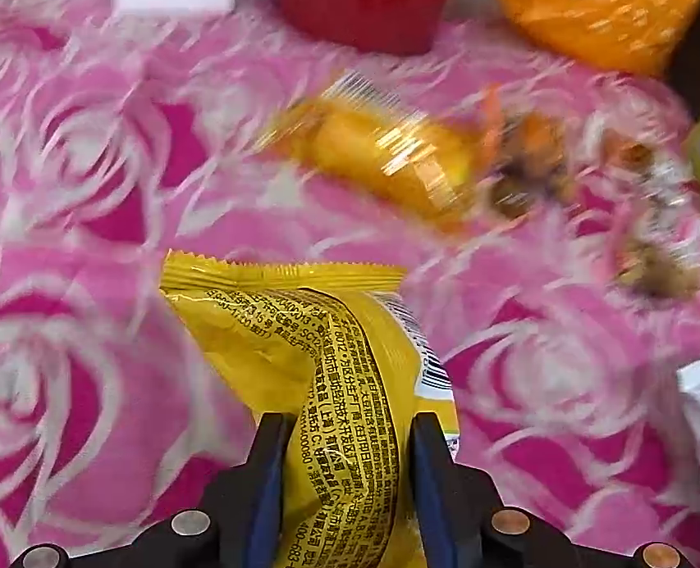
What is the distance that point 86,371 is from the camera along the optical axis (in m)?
0.175

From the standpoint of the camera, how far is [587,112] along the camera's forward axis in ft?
1.181

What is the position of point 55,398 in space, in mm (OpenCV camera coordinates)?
(-113, 43, 166)

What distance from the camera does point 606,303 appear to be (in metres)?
0.256

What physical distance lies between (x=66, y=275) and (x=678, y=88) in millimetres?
583

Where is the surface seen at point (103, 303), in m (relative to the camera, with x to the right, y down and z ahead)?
(-0.102, 0.008, 0.192)

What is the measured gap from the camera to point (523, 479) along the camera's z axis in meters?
0.188

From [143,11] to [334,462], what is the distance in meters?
0.360

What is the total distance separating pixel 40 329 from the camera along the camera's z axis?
179 mm

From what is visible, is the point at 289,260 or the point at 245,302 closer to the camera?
the point at 245,302

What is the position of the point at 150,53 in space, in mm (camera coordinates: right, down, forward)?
(-126, -147, 280)

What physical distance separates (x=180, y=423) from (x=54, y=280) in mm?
86

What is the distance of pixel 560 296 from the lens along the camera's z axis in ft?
0.818

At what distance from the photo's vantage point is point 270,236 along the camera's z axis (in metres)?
0.227

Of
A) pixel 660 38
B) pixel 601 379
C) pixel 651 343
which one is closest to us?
pixel 601 379

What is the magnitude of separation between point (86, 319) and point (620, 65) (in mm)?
493

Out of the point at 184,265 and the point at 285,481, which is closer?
the point at 285,481

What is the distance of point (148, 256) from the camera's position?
0.208 metres

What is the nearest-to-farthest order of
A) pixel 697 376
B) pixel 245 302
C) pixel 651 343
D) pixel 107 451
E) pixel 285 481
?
pixel 285 481 → pixel 245 302 → pixel 107 451 → pixel 697 376 → pixel 651 343

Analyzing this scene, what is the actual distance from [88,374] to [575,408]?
0.691 ft

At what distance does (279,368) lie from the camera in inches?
5.26

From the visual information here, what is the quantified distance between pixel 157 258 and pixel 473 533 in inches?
6.94

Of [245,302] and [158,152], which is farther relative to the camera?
[158,152]
